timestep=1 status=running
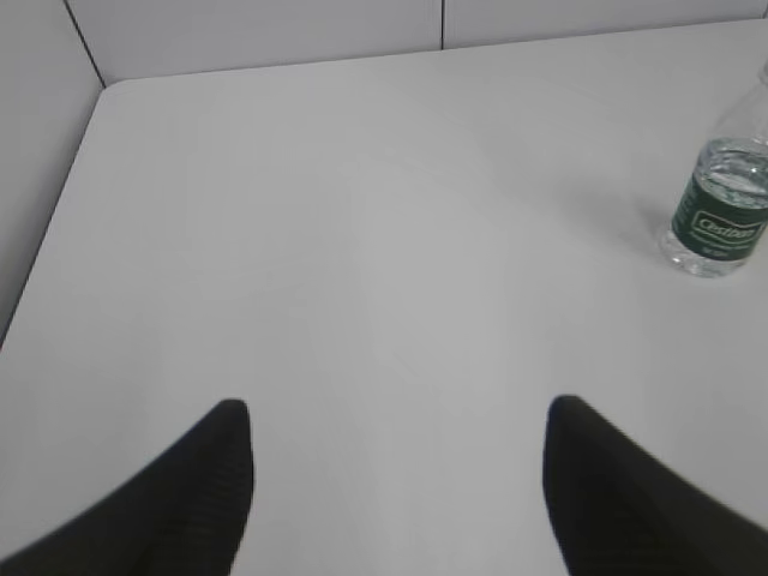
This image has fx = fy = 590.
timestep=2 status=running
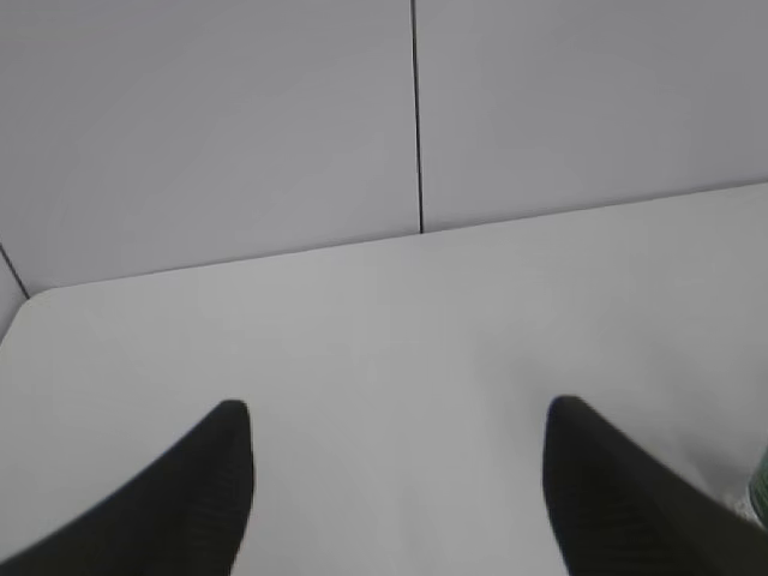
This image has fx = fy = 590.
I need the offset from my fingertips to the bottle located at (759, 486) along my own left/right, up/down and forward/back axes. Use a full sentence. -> In the tool frame, the bottle located at (759, 486) is offset from the fingertips by 19.4 centimeters right, 14.4 centimeters down and 15.3 centimeters forward.
